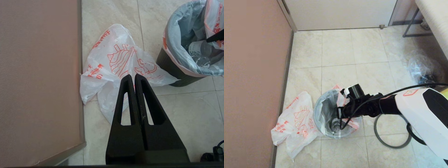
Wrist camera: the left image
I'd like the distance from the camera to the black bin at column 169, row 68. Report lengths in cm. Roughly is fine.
56 centimetres
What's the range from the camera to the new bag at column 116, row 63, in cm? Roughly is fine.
66 centimetres
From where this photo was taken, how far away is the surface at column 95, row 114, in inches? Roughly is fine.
26 inches
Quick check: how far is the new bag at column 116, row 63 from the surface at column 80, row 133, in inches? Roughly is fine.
13 inches
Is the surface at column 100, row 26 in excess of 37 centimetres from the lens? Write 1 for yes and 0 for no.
1
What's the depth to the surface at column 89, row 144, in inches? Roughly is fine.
25 inches
